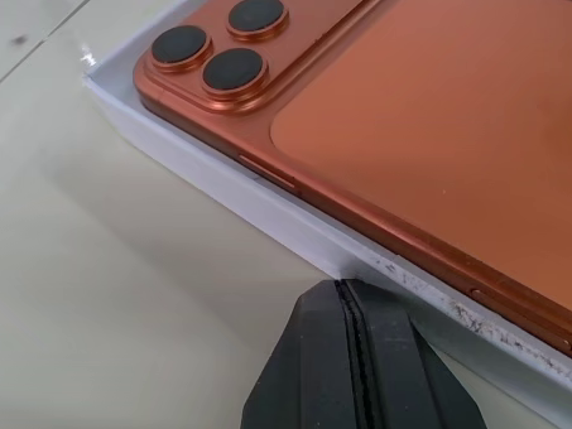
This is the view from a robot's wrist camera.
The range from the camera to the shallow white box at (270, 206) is 9.8 cm.
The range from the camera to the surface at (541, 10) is 11.0 cm.
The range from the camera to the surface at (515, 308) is 7.3 cm.
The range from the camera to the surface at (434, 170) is 8.8 cm.
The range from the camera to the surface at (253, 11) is 12.0 cm.
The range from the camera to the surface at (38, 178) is 14.9 cm.
